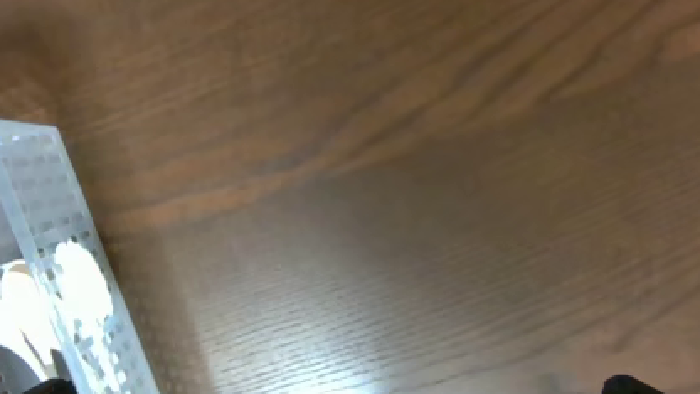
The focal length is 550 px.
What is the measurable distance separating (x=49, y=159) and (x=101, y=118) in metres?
0.044

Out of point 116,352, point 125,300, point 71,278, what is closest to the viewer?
point 71,278

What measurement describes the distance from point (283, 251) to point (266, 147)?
0.238ft

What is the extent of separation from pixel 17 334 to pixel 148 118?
0.588 ft

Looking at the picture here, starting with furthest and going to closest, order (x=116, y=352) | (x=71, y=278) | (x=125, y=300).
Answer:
(x=125, y=300) → (x=116, y=352) → (x=71, y=278)

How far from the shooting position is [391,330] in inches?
15.02

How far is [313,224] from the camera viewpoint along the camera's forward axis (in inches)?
14.72

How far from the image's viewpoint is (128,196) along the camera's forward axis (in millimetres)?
375

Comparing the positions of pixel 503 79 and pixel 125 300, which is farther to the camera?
pixel 125 300

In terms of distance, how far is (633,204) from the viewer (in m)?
0.366

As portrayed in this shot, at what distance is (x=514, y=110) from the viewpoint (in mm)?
361

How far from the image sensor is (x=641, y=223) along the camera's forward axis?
367 mm

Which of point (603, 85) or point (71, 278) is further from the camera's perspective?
point (603, 85)

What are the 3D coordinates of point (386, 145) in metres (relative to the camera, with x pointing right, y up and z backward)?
(0.024, 0.034, -0.366)

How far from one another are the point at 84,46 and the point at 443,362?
0.328 m

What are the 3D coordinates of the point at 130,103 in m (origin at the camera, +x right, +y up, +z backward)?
(-0.149, 0.063, -0.367)

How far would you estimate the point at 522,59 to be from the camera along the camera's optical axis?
35.7 cm

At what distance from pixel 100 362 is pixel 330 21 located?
10.28 inches

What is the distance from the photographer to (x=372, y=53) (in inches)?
14.12

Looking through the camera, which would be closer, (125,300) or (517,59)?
(517,59)

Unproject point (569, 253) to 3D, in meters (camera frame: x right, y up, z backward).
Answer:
(0.148, -0.038, -0.371)

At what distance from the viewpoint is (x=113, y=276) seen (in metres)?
0.381

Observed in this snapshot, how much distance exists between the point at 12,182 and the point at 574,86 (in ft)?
1.120
